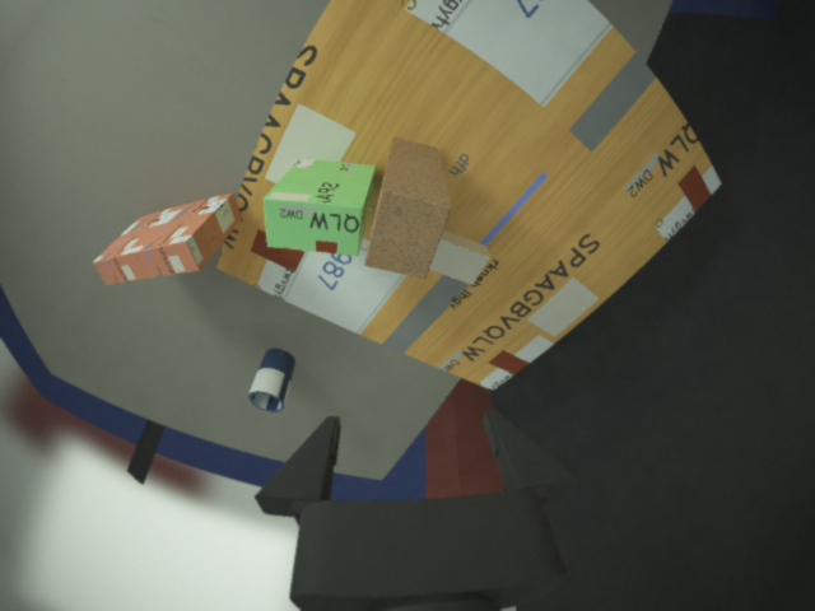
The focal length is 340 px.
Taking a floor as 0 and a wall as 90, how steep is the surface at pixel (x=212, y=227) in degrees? 90°.
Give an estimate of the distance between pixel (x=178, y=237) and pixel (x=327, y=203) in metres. 0.135 m.
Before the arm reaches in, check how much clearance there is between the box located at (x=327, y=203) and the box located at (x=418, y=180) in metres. 0.007 m.
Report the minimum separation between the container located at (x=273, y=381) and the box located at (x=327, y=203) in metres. 0.222 m.
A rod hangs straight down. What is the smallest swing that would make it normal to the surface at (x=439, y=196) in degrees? 90°.
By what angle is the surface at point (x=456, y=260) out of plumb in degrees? 90°.
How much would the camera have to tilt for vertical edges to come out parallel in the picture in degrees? 49°.
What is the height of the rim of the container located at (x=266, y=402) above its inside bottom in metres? 0.070 m.
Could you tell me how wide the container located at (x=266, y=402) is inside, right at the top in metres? 0.039 m.
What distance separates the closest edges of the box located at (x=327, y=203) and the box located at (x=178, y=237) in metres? 0.067 m.
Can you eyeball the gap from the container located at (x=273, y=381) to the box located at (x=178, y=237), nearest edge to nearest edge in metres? 0.190 m.
